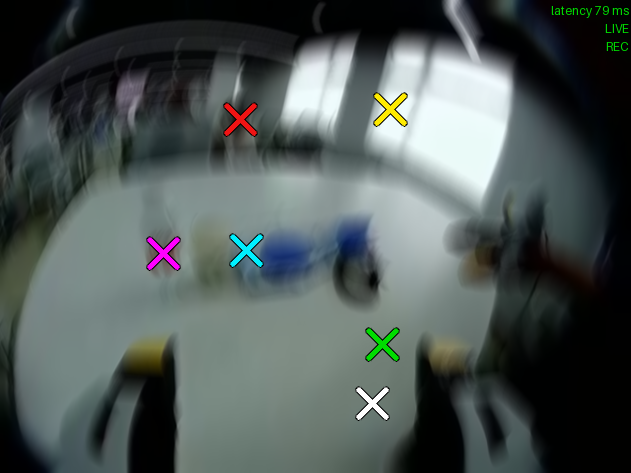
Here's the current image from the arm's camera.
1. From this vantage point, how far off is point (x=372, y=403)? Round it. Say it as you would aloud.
Twenty-two centimetres
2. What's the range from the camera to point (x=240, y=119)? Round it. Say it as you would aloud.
One hundred ninety-two centimetres
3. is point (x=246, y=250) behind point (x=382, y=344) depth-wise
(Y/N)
Y
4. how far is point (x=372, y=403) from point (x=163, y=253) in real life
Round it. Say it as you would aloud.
Thirty-six centimetres
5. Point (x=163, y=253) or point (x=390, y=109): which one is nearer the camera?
Point (x=163, y=253)
